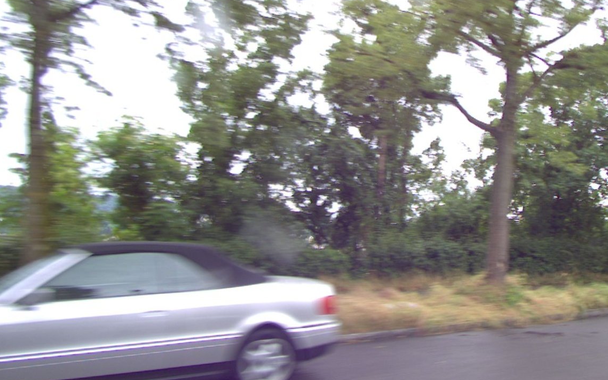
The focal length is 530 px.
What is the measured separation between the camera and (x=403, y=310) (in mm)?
7980

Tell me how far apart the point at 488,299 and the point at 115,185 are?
8624 mm

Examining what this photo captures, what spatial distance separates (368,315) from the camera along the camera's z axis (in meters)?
7.71

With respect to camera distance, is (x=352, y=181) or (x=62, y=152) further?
(x=352, y=181)

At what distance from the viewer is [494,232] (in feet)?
31.8

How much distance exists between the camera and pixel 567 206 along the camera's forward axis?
1726cm

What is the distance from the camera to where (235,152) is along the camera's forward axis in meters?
12.8

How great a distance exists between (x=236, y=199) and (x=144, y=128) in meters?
2.84

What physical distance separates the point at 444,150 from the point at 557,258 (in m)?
6.72

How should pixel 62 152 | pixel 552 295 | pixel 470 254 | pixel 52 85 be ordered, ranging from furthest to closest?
pixel 470 254
pixel 62 152
pixel 552 295
pixel 52 85

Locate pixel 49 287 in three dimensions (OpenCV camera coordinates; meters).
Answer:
(-1.99, 0.75, 4.35)

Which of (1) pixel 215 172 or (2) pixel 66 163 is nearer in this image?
(1) pixel 215 172

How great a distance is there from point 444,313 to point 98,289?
549 centimetres

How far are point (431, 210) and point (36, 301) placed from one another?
13579mm

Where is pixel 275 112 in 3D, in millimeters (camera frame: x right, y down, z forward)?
(-700, -1899, 13883)

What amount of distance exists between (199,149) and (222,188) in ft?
5.19

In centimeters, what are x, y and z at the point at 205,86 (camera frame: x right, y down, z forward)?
(-156, -159, 879)

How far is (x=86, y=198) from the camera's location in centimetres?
1703

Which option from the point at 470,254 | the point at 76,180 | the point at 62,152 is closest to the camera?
the point at 62,152

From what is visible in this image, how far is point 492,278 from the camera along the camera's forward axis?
9521mm

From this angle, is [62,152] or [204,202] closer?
[204,202]

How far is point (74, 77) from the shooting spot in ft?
28.1

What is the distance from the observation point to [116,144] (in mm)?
13272
